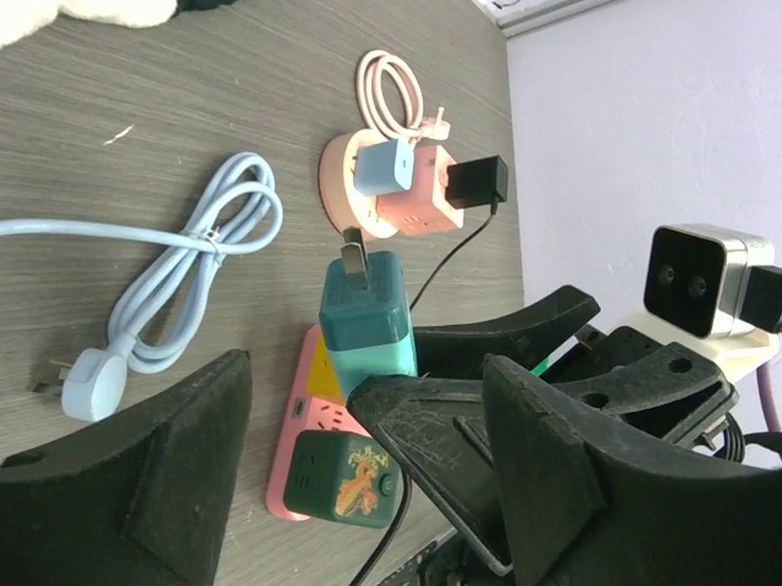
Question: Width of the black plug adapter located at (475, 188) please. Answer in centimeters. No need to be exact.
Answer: 4cm.

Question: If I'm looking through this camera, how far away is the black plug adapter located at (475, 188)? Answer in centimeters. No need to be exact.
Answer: 46cm.

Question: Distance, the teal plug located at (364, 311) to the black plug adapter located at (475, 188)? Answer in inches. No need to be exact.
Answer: 13in.

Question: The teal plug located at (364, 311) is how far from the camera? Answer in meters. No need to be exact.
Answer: 0.16m.

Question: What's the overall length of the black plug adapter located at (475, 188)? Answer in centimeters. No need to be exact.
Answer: 5cm.

